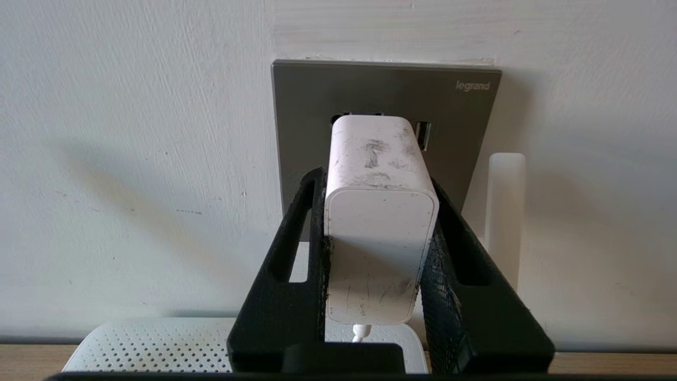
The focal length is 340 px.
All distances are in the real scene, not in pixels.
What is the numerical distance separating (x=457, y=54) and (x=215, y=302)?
19.9 centimetres

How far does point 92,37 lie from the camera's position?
0.14m

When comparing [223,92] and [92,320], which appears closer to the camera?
[223,92]

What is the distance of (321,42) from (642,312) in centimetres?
27.4

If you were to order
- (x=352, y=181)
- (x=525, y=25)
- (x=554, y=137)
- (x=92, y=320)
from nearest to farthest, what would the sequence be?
(x=352, y=181) < (x=525, y=25) < (x=554, y=137) < (x=92, y=320)

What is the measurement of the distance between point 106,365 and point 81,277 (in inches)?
2.19

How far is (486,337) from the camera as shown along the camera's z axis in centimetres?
6.7

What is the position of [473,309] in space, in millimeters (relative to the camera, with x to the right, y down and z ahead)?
(29, 24, 73)

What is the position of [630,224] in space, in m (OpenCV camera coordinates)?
(0.161, 0.015, 0.189)

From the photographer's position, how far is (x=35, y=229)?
0.626ft

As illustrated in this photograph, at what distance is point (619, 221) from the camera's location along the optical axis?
0.618ft

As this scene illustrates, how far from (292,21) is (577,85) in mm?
122

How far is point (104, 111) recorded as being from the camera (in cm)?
15.3

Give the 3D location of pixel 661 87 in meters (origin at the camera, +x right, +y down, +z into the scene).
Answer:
(0.138, -0.047, 0.147)

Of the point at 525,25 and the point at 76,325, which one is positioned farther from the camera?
the point at 76,325

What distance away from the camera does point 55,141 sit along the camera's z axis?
0.528ft

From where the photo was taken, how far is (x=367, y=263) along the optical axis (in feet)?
0.35

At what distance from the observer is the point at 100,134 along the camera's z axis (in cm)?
15.9

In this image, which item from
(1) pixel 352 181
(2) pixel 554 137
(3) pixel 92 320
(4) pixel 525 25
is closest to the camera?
(1) pixel 352 181

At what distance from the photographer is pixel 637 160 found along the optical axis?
16.7cm

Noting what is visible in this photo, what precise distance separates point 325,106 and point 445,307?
0.302 ft

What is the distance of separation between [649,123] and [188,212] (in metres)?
0.23

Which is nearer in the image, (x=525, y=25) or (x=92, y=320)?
(x=525, y=25)
